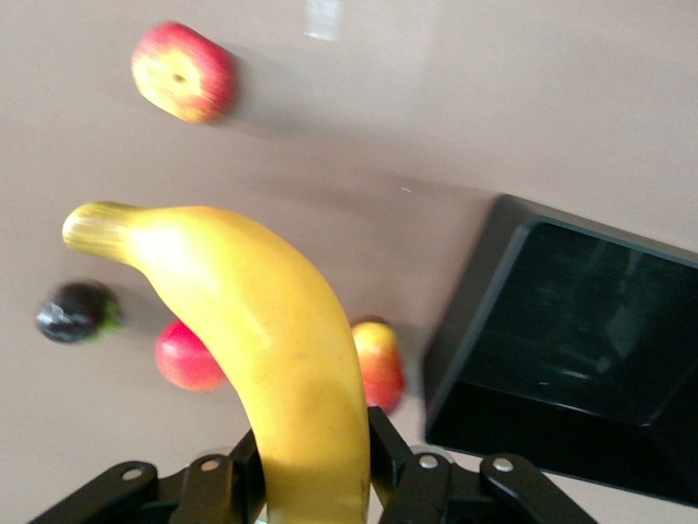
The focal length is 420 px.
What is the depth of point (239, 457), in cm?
11.9
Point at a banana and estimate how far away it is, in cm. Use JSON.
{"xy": [265, 311], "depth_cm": 11.6}
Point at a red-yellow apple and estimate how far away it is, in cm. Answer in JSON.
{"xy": [374, 337], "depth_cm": 43.1}
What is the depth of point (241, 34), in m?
0.35
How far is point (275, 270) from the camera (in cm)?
12.2
